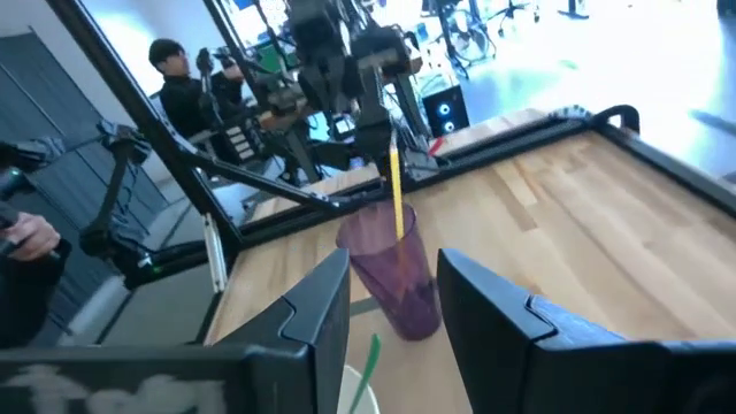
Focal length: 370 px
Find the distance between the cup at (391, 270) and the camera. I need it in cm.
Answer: 38 centimeters
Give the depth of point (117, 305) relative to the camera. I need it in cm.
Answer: 262 centimeters
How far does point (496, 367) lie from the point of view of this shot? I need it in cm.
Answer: 7 centimeters
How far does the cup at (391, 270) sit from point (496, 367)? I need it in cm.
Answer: 31 centimeters
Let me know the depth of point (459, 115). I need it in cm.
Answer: 222 centimeters
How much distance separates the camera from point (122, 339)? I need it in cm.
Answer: 215 centimeters
